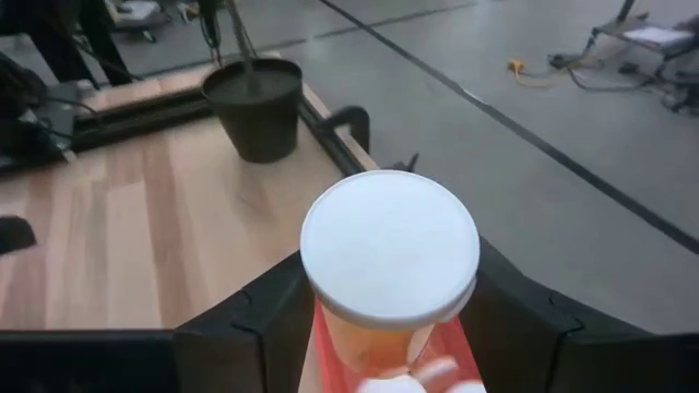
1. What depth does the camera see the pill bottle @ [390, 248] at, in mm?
About 87 millimeters.
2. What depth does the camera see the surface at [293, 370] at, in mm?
About 80 millimeters.
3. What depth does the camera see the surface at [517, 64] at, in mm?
About 2425 millimeters.
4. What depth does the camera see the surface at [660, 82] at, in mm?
About 2225 millimeters.
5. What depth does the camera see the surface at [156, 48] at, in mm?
About 2750 millimeters.
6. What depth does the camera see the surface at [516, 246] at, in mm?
About 1392 millimeters.
